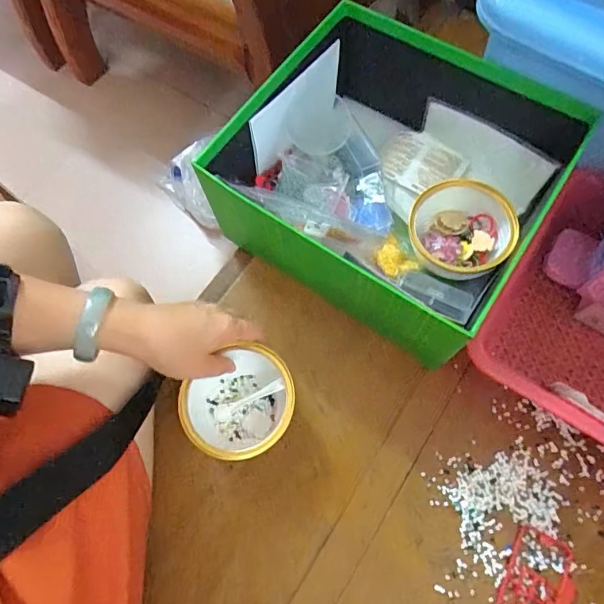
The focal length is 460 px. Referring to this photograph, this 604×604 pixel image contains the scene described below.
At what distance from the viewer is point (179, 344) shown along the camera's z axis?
1.212 ft

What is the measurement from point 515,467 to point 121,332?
1.189ft

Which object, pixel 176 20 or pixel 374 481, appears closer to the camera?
pixel 374 481

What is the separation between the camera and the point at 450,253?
1.471 feet

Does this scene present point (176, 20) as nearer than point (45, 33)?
Yes

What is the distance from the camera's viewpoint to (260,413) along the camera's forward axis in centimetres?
44.7

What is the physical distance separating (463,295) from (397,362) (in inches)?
3.76

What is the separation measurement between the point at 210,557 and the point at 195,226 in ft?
2.39

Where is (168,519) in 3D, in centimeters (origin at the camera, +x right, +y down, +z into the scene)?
(-12.0, 19.5, 42.2)

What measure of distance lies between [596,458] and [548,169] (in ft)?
0.91

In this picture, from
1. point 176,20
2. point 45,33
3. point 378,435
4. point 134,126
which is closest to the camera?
point 378,435

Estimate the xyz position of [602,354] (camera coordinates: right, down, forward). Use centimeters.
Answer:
(30.2, 5.2, 45.5)

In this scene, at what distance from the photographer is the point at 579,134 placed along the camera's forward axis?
0.40 m

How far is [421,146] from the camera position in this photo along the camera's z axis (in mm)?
513

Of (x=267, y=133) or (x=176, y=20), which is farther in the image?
(x=176, y=20)

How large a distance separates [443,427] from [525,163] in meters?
0.28

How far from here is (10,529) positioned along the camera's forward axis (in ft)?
0.99

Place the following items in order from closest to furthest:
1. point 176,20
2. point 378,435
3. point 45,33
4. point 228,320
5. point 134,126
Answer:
point 228,320 < point 378,435 < point 176,20 < point 45,33 < point 134,126

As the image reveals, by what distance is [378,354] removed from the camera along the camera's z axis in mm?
465

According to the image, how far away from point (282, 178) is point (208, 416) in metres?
0.26

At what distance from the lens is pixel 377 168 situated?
0.47 meters

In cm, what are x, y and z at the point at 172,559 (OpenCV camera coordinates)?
(-11.4, 22.7, 41.5)

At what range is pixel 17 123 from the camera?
1.37 metres
